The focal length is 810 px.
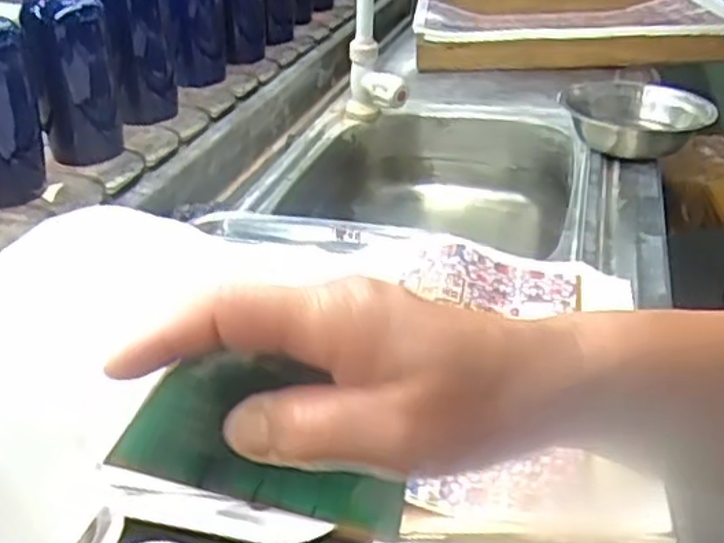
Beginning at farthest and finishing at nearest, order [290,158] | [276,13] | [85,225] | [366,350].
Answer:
[276,13] > [290,158] > [85,225] > [366,350]

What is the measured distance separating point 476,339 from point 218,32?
102.4cm

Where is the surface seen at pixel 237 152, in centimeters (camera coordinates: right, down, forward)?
(-14.7, -14.1, 96.0)

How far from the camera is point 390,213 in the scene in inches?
41.04

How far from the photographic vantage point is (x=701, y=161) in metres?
1.60

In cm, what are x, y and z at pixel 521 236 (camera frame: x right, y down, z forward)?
(20.2, -4.4, 101.9)

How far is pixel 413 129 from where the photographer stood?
3.553ft

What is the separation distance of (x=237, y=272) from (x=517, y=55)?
66.7 centimetres

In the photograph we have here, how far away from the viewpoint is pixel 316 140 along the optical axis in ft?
3.30

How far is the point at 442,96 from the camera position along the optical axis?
3.788ft

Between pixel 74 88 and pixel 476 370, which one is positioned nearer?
pixel 476 370

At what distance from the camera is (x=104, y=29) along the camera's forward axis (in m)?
0.89

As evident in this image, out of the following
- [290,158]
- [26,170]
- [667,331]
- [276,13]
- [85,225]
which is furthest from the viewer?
[276,13]

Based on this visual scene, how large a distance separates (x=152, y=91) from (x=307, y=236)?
1.369 feet

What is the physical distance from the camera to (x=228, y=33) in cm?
119.2

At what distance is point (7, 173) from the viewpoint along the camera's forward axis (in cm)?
79.2

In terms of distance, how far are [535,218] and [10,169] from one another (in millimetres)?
594

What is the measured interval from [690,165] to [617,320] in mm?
1463

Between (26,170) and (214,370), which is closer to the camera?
(214,370)

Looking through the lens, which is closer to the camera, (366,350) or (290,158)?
(366,350)

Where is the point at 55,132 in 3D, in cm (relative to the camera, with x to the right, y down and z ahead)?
(-32.6, -14.8, 86.5)

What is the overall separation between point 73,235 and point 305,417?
546mm

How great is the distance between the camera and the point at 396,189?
1.03 m
